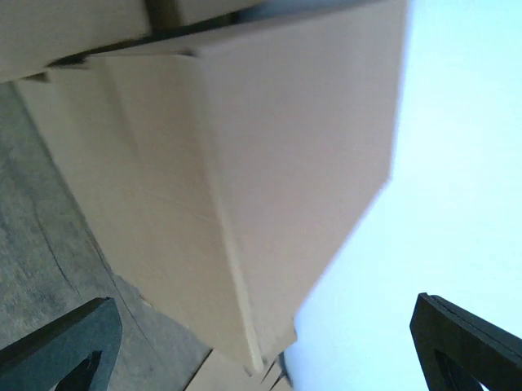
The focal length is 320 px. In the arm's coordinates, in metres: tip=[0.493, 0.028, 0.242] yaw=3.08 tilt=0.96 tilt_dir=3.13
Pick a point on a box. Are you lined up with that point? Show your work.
Box: at (259, 121)
Spot straight below the gripper: (174, 269)
Error right in the picture: about 0.053 m
Error up in the picture: about 0.045 m
Picture right, in the arm's axes = (cos(yaw), sin(yaw)) = (cos(3.08), sin(3.08)) = (-0.998, 0.062)
Picture up, in the arm's axes = (-sin(yaw), cos(yaw)) = (-0.062, -0.998)
Move = error right * picture right + error up * picture up = 0.053 * (-0.998, 0.062) + 0.045 * (-0.062, -0.998) = (-0.056, -0.042) m
Goal = tip + move = (0.493, 0.028) + (-0.056, -0.042) = (0.437, -0.014) m
Distance to move = sqrt((-0.056)^2 + (-0.042)^2) = 0.070 m
Lined up (within 0.02 m)? 0.070 >= 0.02, so no
